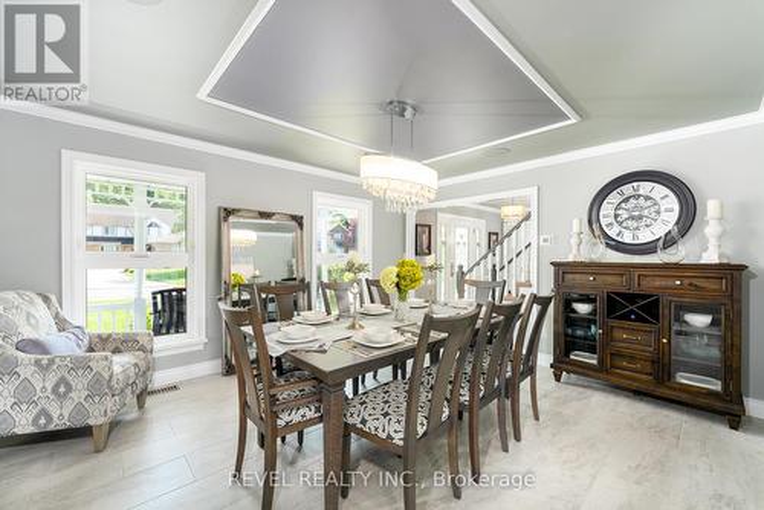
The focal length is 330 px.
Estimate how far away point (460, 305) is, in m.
3.125
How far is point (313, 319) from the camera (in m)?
2.453
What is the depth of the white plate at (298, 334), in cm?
195.9
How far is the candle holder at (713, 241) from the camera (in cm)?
261.5
